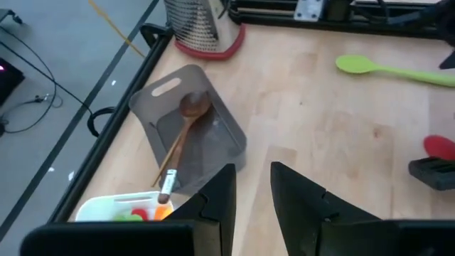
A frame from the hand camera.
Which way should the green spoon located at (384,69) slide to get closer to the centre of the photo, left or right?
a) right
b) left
b)
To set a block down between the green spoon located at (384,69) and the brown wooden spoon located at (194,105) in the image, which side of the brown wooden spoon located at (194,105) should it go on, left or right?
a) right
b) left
a)
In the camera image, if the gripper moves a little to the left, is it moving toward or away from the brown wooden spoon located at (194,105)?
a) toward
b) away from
a)
